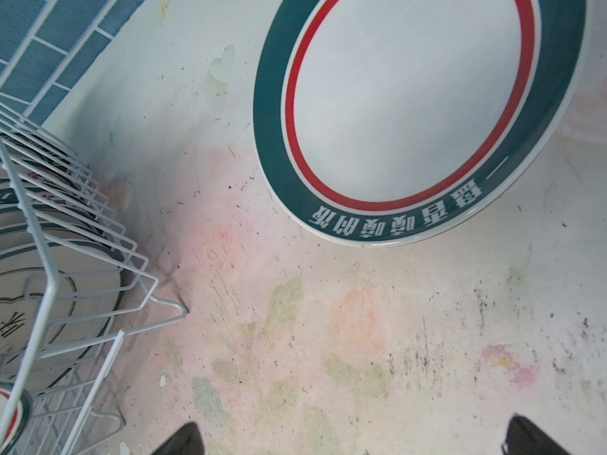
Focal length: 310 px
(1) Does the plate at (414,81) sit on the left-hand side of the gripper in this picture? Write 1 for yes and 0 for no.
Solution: 0
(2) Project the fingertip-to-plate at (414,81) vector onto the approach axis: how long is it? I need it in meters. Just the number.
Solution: 0.168
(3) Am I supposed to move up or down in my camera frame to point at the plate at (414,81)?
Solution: up
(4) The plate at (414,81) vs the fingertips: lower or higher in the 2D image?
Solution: higher
